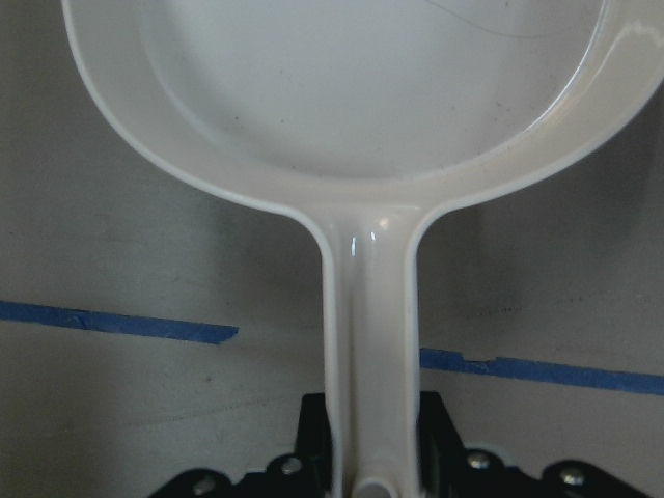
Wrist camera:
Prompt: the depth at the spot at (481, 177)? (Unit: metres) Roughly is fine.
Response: 0.18 m

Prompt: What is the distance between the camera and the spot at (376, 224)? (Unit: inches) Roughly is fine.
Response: 6 in

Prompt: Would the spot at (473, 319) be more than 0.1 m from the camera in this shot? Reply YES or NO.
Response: YES

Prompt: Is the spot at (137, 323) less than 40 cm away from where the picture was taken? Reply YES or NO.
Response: YES

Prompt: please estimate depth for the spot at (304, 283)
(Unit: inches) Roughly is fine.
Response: 9 in

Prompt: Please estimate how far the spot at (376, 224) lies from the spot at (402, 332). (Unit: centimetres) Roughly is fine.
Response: 4 cm

